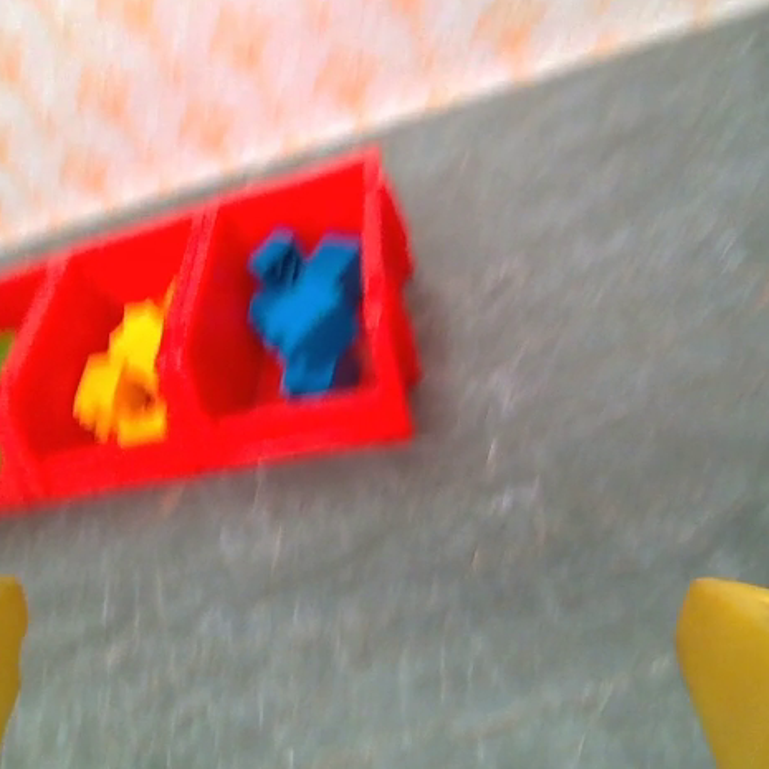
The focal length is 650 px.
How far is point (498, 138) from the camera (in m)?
0.490
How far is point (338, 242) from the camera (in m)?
0.428
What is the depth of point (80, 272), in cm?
46.3
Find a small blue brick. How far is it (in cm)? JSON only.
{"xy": [277, 263], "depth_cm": 41.6}
